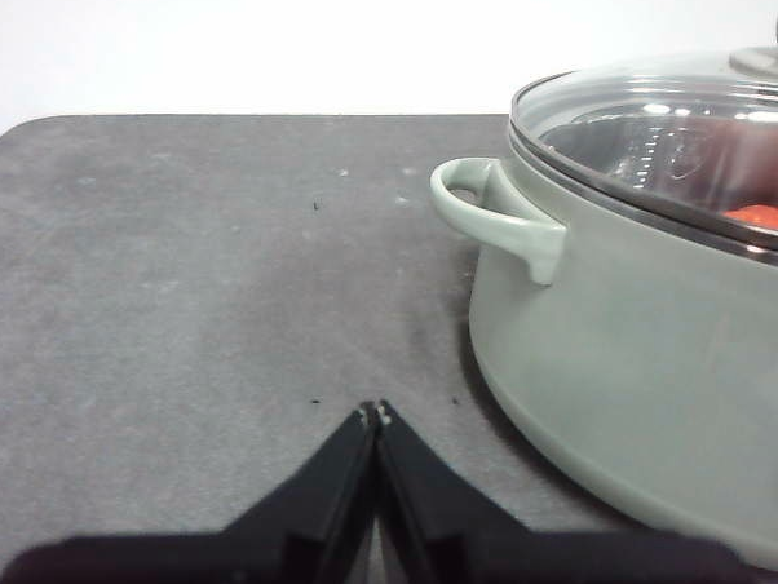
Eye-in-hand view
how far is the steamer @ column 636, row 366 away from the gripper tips 4.7 in
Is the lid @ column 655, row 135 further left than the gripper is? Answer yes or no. no
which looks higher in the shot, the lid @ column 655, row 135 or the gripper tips the lid @ column 655, row 135
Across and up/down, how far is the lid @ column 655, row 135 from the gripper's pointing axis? 6.3 in right / 1.7 in up
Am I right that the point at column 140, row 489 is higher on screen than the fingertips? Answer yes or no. no
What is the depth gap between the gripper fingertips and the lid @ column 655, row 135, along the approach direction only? 9.0 in
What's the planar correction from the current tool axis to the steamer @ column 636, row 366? 3.6 in right / 0.9 in down
